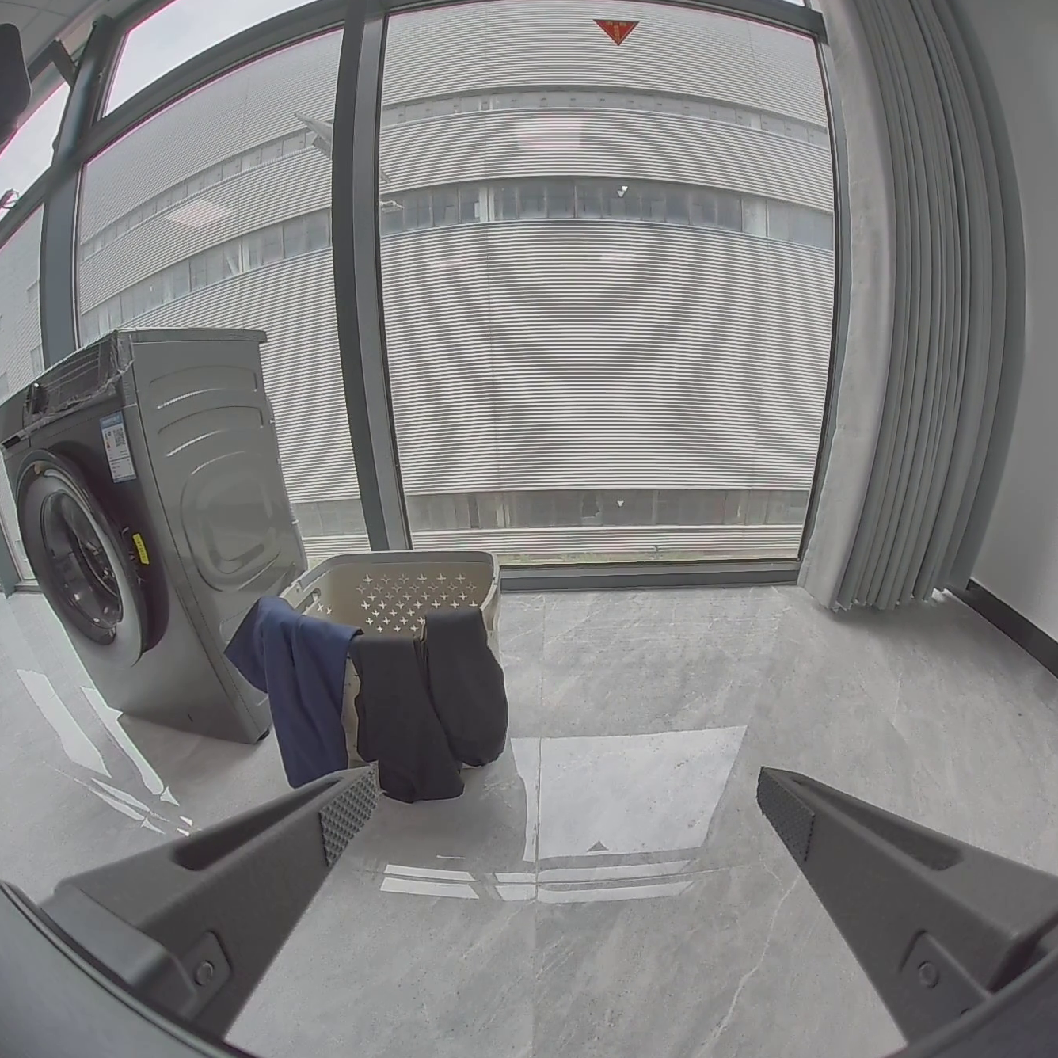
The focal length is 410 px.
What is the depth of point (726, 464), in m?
1.273
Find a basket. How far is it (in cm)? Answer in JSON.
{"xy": [383, 593], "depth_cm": 81.6}
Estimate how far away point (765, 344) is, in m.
1.105
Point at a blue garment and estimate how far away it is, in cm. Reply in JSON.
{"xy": [288, 652], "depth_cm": 54.5}
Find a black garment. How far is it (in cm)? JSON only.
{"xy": [468, 690], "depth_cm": 57.0}
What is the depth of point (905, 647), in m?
0.978
